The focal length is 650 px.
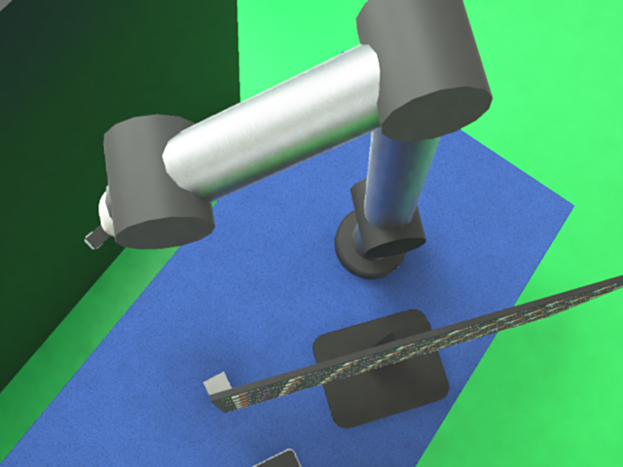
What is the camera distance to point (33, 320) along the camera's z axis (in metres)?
1.587

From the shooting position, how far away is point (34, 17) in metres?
0.926

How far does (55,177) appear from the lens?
1.256m

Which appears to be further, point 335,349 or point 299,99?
point 335,349

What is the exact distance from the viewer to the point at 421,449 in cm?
113.2

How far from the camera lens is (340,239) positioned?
1.198 meters

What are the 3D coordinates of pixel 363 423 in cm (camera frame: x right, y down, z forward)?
(9.1, 33.2, 112.8)

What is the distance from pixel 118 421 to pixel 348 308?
0.448 meters

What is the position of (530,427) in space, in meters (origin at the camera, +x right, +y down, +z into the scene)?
(0.602, 0.535, 1.784)

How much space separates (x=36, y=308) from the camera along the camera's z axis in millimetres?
1559

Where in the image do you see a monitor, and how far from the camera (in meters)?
(401, 377), 1.157 meters

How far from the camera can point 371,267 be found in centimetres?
118.7

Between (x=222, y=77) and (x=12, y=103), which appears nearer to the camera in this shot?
(x=12, y=103)

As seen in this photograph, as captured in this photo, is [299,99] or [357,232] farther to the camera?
[357,232]

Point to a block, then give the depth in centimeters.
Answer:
(217,383), 109.8 centimeters

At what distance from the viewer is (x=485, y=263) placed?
1246mm

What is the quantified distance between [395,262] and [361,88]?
64.4cm

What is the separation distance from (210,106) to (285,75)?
1.297ft

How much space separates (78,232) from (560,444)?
138.3 cm
